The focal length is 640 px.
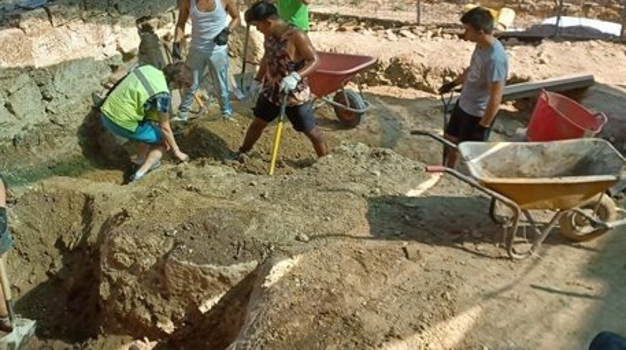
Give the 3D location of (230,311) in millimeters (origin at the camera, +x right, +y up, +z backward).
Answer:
(-552, -918, -4432)

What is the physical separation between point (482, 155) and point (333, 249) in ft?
4.32

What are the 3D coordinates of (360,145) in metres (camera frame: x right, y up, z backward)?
(0.44, 0.27, -5.85)

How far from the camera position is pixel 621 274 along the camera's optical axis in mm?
4130

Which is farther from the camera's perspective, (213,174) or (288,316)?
(213,174)

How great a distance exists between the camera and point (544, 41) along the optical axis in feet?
28.5

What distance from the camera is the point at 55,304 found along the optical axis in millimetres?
5148

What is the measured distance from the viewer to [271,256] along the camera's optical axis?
4.31m

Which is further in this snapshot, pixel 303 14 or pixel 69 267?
pixel 303 14

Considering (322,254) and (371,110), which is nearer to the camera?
(322,254)

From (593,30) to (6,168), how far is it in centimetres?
770

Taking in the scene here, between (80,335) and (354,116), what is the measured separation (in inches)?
136

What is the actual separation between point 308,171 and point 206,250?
4.25ft

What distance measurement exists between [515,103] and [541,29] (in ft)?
7.45

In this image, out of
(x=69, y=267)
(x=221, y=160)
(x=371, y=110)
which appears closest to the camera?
(x=69, y=267)

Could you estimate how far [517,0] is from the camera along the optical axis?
12.9 m

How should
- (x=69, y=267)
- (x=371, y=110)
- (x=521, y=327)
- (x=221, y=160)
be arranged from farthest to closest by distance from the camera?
(x=371, y=110) > (x=221, y=160) > (x=69, y=267) > (x=521, y=327)

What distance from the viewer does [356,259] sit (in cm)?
415

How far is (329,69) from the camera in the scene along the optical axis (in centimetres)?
679

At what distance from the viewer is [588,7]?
1265cm

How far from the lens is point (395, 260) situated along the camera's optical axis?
4166 mm

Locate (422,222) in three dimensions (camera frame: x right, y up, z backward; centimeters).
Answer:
(82, -35, -483)

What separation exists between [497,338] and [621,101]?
4560 millimetres
